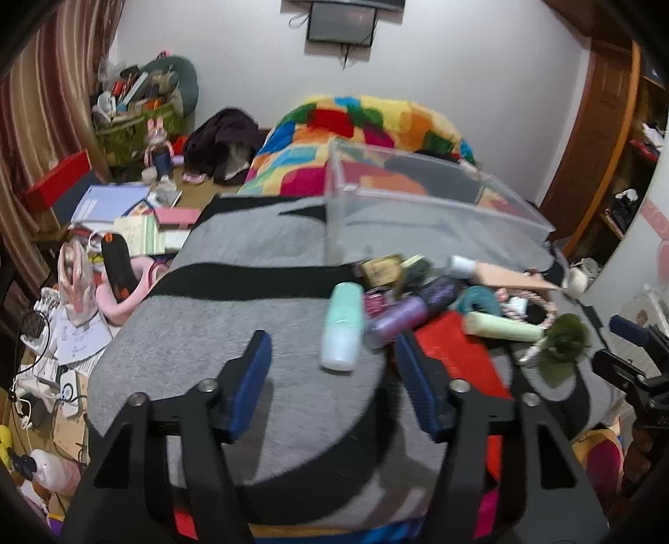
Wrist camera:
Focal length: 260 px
(1) What's the distance to pixel (x=464, y=387) from the camera position?
Solution: 71 mm
(2) I'm wondering how far pixel (x=411, y=174) is from pixel (x=464, y=387).
Solution: 327 mm
(3) So how far away from us is pixel (x=329, y=286) in this picture?
Solution: 204 mm
(4) Out of pixel (x=411, y=174) and pixel (x=241, y=220), which is closer in?
Solution: pixel (x=241, y=220)
(5) Checking: how far is pixel (x=544, y=226) from my camera right now?
Solution: 229 mm
(6) Depth reading at pixel (x=307, y=137)?
Solution: 648 mm
(7) For this image, determine the depth of pixel (x=439, y=106).
Solution: 1378 mm
